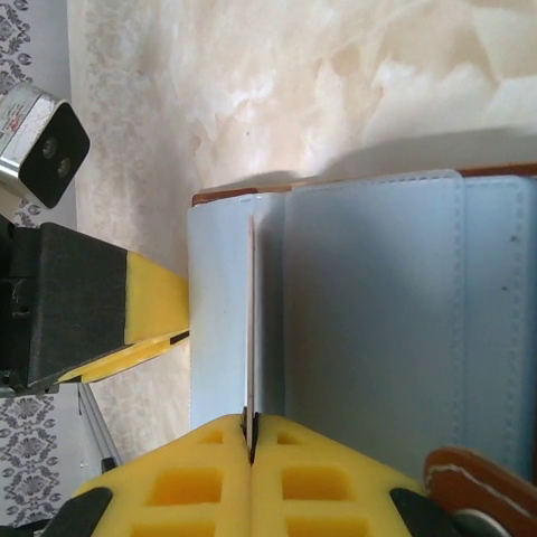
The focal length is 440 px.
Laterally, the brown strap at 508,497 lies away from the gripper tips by 1.3 inches right.
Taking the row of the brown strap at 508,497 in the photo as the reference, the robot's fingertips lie above it.
